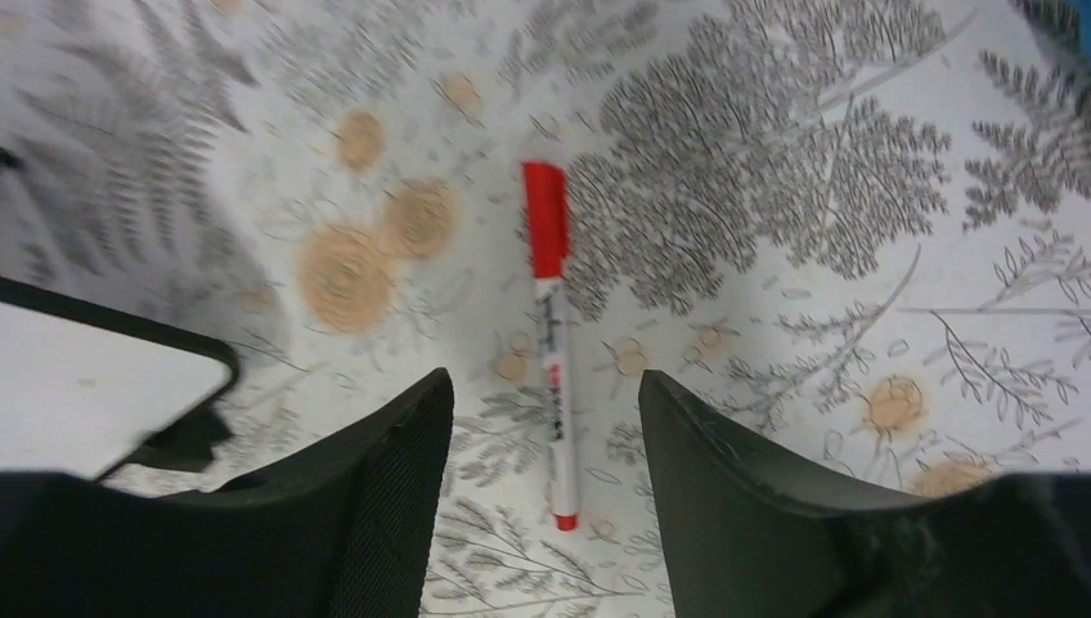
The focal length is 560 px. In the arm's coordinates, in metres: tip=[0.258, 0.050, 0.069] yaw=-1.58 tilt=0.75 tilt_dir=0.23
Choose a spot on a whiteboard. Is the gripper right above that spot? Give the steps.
Whiteboard: at (100, 386)
Where the gripper would land: (586, 337)
Error right in the picture ≈ -0.162 m
Error up in the picture ≈ -0.012 m
Picture right, in the arm's axes = (cos(yaw), sin(yaw)) = (cos(-1.58), sin(-1.58)) = (-0.009, -1.000)
Picture up, in the arm's axes = (-sin(yaw), cos(yaw)) = (1.000, -0.009)
Move = error right × picture right + error up × picture up = -0.162 × (-0.009, -1.000) + (-0.012) × (1.000, -0.009) = (-0.011, 0.162) m
Target = tip + move = (0.258, 0.050) + (-0.011, 0.162) = (0.247, 0.212) m
Length of the move = √((-0.011)² + 0.162²) = 0.162 m
Lined up (within 0.02 m)? 0.162 ≥ 0.02, so no
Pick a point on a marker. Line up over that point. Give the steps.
Marker: at (543, 177)
Where the gripper would land: (586, 337)
Error right in the picture ≈ -0.014 m
Error up in the picture ≈ 0.059 m
Picture right, in the arm's axes = (cos(yaw), sin(yaw)) = (cos(-1.58), sin(-1.58)) = (-0.009, -1.000)
Picture up, in the arm's axes = (-sin(yaw), cos(yaw)) = (1.000, -0.009)
Move = error right × picture right + error up × picture up = -0.014 × (-0.009, -1.000) + 0.059 × (1.000, -0.009) = (0.059, 0.013) m
Target = tip + move = (0.258, 0.050) + (0.059, 0.013) = (0.317, 0.063) m
Length of the move = √(0.059² + 0.013²) = 0.060 m
Lined up already (within 0.02 m)? 0.060 ≥ 0.02, so no
